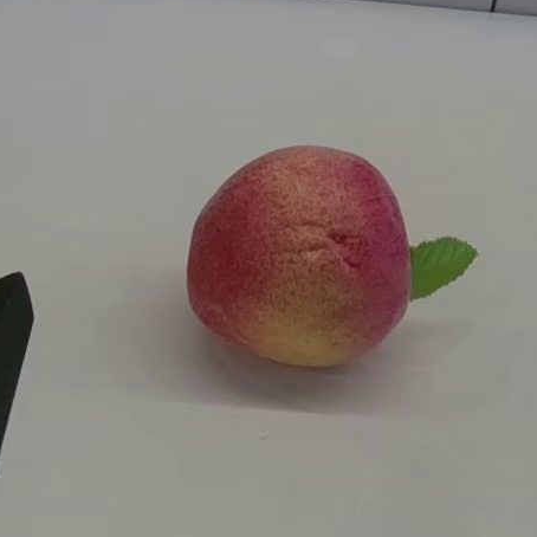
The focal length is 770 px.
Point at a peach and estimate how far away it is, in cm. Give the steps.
Pixel: (298, 265)
Opposite edges: (188, 256), (409, 256)
Size in the image = 409 - 188 = 221 px
Actual size: about 7.3 cm
Depth = focal length * actual size / size in the image = 770 * 7.3 / 221 = 25.4 cm
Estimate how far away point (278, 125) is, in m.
0.432
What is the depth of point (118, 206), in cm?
36.0
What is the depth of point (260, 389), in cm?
27.5
